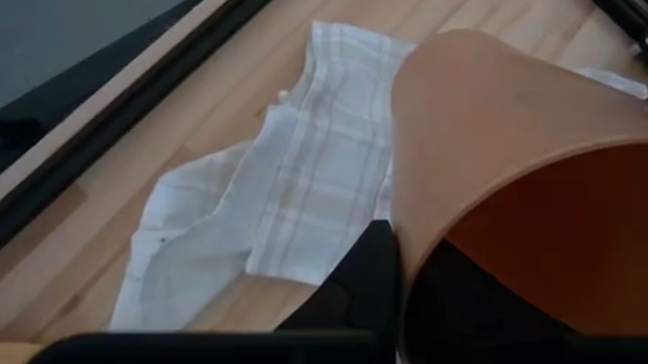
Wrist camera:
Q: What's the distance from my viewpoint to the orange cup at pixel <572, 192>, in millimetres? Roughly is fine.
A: ~142mm
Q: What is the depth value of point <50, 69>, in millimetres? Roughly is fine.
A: ~1235mm
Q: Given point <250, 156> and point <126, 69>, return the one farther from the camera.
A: point <126, 69>
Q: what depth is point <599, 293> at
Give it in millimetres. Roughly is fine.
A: ~124mm
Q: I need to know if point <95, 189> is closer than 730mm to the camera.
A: yes
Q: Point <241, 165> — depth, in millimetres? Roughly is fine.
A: ~328mm
